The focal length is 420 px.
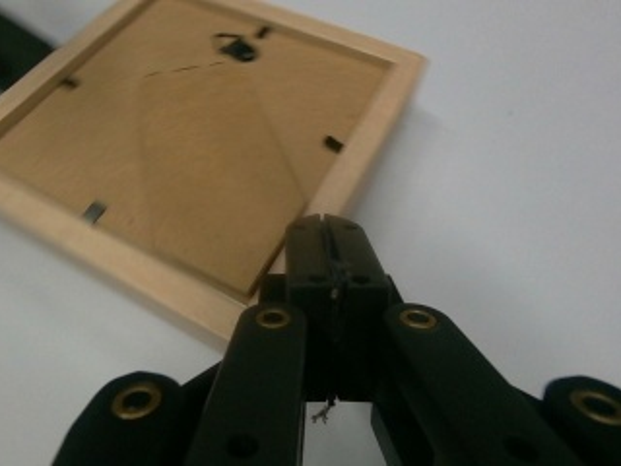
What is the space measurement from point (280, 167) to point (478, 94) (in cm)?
10.9

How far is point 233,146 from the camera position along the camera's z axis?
13.9 cm

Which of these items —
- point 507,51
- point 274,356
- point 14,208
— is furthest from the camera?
point 507,51

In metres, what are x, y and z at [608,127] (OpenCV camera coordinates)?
(0.123, -0.044, 0.183)

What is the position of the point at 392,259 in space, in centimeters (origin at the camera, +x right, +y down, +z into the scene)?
(2.8, 0.9, 14.7)

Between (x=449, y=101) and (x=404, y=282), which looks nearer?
(x=404, y=282)

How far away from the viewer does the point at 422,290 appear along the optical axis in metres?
0.142

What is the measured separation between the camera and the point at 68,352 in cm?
12.4

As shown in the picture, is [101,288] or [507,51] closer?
[101,288]

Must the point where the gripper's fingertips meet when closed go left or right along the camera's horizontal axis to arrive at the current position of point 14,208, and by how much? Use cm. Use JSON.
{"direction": "left", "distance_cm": 8.9}

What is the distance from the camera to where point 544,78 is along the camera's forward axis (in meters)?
0.197

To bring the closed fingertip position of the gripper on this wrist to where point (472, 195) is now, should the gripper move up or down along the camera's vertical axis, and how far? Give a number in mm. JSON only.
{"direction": "up", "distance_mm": 21}

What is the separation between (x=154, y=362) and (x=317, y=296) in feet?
0.237

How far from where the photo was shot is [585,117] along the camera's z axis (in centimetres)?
18.6

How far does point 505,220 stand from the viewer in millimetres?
158

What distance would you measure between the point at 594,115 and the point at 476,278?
100 mm

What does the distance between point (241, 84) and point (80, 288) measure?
0.091 metres

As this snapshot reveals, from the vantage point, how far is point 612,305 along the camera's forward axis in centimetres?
14.3

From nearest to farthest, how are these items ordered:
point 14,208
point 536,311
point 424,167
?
1. point 14,208
2. point 536,311
3. point 424,167

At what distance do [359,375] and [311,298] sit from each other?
1.7cm

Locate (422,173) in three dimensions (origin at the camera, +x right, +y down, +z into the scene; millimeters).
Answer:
(43, -23, 166)

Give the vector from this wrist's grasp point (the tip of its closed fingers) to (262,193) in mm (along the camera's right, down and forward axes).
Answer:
(-15, -18, 15)

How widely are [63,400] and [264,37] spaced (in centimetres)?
14.5

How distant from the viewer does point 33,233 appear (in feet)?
0.390

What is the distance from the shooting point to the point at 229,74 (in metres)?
0.156

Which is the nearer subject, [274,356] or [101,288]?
[274,356]

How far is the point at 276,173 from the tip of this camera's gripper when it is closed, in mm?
33
